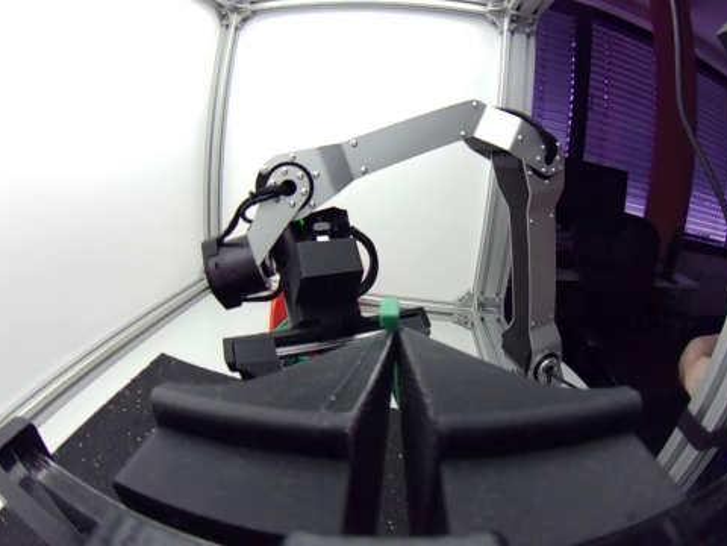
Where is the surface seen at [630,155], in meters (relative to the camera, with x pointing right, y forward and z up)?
(2.120, 2.008, 0.908)

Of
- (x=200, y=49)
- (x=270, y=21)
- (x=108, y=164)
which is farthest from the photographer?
(x=270, y=21)

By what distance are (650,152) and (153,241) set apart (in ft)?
10.47

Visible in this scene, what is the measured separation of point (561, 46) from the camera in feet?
6.34

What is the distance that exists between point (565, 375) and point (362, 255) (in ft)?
1.79

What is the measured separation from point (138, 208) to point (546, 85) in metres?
2.71

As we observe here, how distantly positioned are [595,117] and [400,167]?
2271mm

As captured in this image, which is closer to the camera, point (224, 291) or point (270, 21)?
point (224, 291)

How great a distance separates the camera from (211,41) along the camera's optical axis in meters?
0.67

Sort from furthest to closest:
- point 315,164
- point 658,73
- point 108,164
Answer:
1. point 658,73
2. point 108,164
3. point 315,164

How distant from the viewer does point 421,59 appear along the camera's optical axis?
2.214 ft

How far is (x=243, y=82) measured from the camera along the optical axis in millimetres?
751

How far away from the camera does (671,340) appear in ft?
3.40

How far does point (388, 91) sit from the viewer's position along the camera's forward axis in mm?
712

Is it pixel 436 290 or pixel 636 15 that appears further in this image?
pixel 636 15

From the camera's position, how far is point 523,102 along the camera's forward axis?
637 millimetres

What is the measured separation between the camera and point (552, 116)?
7.050ft

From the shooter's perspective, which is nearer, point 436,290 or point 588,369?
point 436,290

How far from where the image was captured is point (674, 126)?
54.71 inches

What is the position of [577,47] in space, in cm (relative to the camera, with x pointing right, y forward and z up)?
(162.9, 184.2, 172.7)

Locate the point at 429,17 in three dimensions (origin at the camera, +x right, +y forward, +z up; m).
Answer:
(0.143, 0.635, 0.600)

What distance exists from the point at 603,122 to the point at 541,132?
2.52 metres

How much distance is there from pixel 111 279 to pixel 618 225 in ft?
5.39
